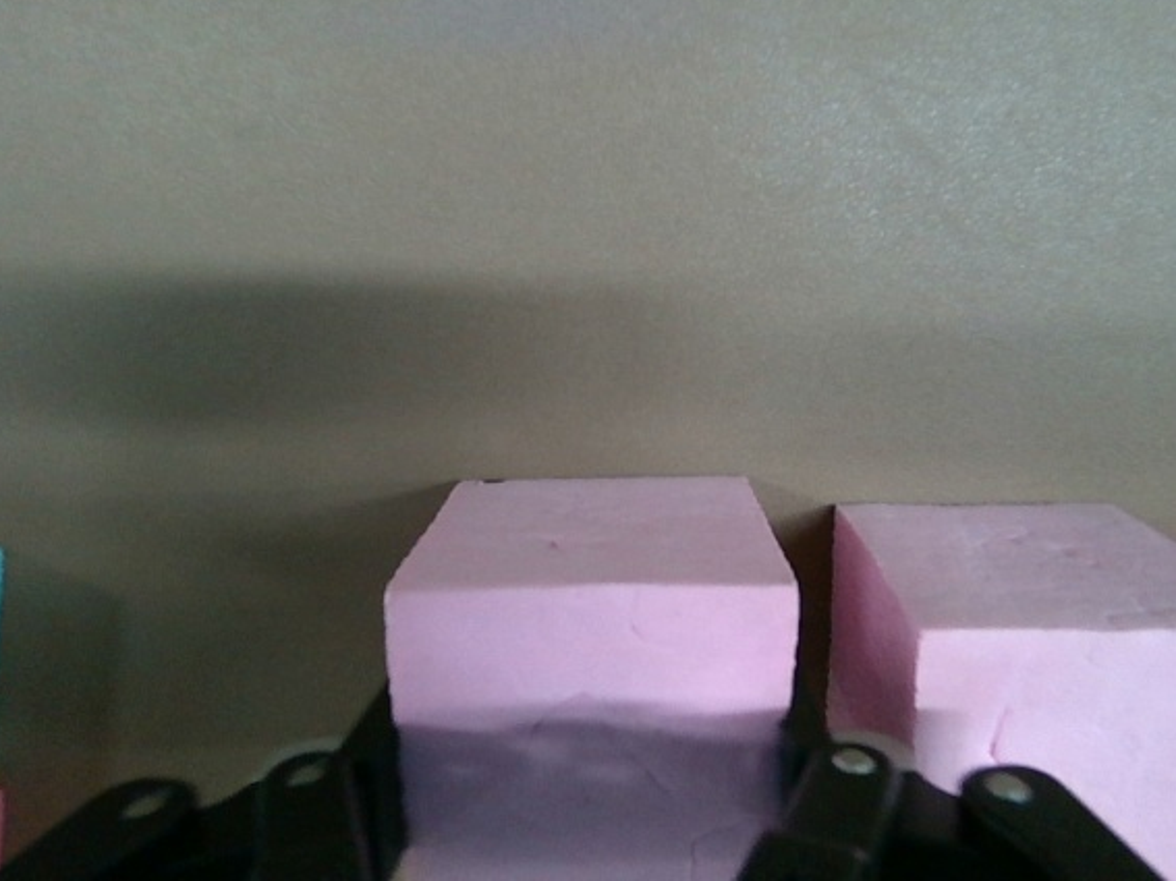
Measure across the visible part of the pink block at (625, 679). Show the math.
True size ≈ 6.1 cm
Edge pixels: (390, 679), (791, 679)
Apparent size = 791 − 390 = 401 px
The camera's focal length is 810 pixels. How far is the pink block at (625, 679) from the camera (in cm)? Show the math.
Distance from the camera = focal length × true size ÷ apparent size = 810 × 6.1 ÷ 401 = 12.3 cm
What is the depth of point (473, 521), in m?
0.150
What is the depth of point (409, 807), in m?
0.125
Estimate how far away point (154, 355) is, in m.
0.169
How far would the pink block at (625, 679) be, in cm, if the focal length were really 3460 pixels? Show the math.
Distance from the camera = focal length × true size ÷ apparent size = 3460 × 6.1 ÷ 401 = 52.6 cm
